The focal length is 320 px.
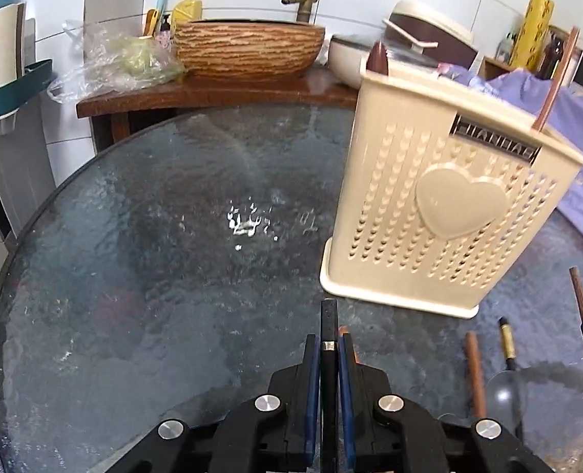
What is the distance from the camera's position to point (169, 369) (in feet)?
0.57

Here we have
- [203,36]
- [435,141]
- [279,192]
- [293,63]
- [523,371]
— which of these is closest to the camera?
[435,141]

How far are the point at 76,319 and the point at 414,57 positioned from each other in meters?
0.79

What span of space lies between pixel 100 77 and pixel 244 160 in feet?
1.71

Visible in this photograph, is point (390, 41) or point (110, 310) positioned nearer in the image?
point (110, 310)

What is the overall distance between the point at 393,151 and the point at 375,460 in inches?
5.38

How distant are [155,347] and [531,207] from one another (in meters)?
0.25

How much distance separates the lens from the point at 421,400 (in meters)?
0.17

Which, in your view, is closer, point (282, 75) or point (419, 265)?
point (419, 265)

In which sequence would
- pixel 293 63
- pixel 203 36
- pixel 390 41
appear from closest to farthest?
pixel 203 36 < pixel 293 63 < pixel 390 41

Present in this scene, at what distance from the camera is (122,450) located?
12.8 centimetres

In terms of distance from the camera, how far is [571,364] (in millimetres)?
182

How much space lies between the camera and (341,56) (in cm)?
64.7

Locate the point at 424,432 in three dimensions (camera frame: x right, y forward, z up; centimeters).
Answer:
(3.0, 5.9, -4.6)

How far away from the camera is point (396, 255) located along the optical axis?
0.20 m

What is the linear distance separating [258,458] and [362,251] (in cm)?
15.8

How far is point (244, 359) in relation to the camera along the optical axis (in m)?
0.18

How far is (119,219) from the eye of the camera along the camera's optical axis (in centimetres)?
27.5

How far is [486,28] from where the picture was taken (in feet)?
2.83

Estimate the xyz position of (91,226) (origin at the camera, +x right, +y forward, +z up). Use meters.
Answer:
(-0.197, 0.264, 0.014)

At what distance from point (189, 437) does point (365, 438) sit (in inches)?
1.75

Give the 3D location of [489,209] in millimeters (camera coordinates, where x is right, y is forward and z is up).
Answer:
(112, 154, 18)

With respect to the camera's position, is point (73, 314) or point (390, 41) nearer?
point (73, 314)
